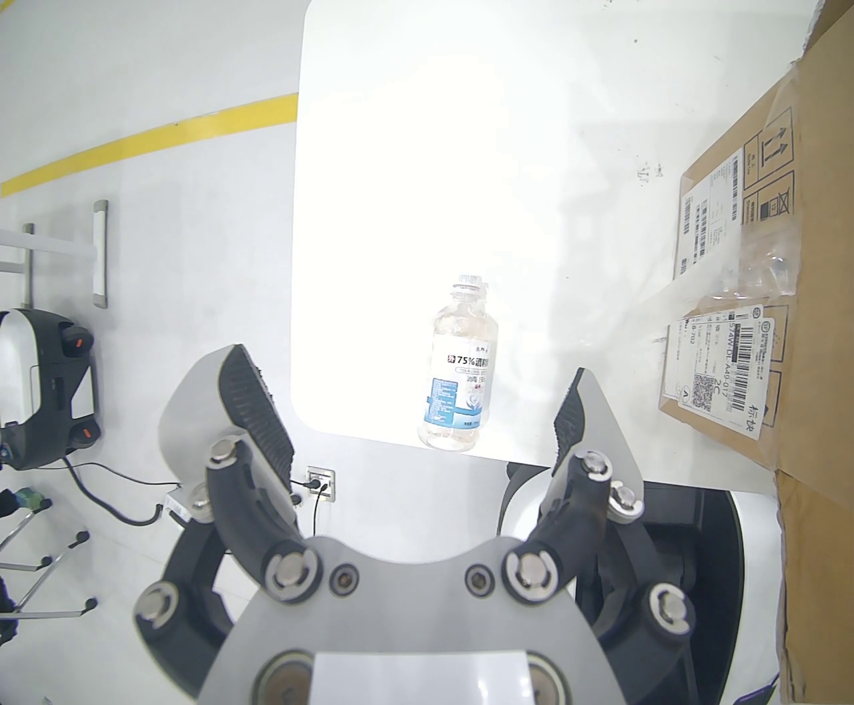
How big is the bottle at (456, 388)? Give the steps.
Real span ≈ 17.8 cm
Edge pixels: (448, 450), (473, 276)
Apparent span = √((473 − 448)² + (450 − 276)²) = 176 px
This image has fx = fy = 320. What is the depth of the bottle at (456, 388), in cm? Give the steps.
Depth = focal length × real span / apparent span = 320 × 17.8 / 176 = 32.4 cm
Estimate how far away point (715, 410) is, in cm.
22.8
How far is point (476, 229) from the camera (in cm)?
35.5
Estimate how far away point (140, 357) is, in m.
1.322
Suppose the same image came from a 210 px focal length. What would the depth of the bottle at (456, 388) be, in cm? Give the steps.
Depth = focal length × real span / apparent span = 210 × 17.8 / 176 = 21.2 cm
